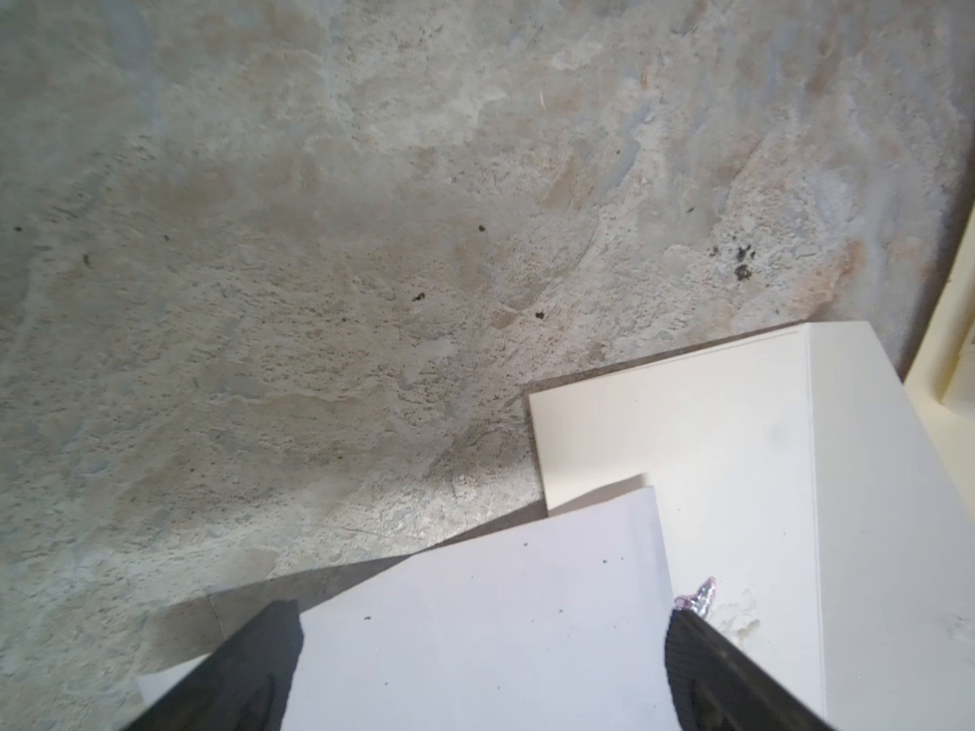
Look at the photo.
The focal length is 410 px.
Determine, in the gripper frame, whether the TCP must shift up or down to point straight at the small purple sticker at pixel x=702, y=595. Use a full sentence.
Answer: To aim directly at the small purple sticker at pixel x=702, y=595, the end effector must shift, in its own frame, down.
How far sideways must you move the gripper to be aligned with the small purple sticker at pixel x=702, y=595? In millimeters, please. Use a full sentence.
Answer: In the left-right direction, the small purple sticker at pixel x=702, y=595 is displaced from the claw by 86 mm to the right.
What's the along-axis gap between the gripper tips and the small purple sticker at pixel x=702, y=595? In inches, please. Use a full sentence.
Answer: The small purple sticker at pixel x=702, y=595 lies ahead of the gripper tips, along the gripper axis, by 2 in.
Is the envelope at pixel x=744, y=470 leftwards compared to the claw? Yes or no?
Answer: no
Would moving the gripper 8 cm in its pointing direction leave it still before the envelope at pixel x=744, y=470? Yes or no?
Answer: no
